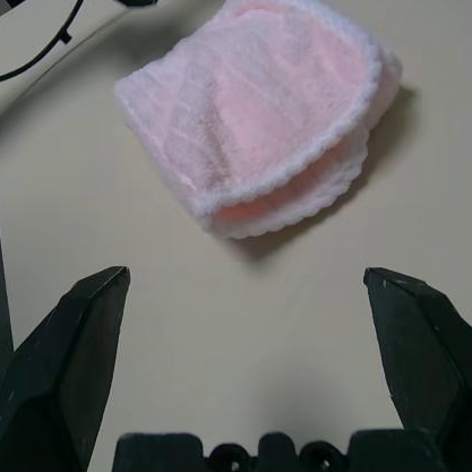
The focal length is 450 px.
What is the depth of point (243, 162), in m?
0.22
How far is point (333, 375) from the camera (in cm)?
16.8
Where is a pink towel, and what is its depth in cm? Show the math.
Location: (254, 119)
Opposite edges: (169, 185), (366, 34)
Apparent size = sqrt((366 - 169)^2 + (185 - 34)^2) = 248 px
Physical size: about 12.6 cm
Depth = focal length * physical size / apparent size = 450 * 12.6 / 248 = 22.9 cm
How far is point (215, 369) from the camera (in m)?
0.19
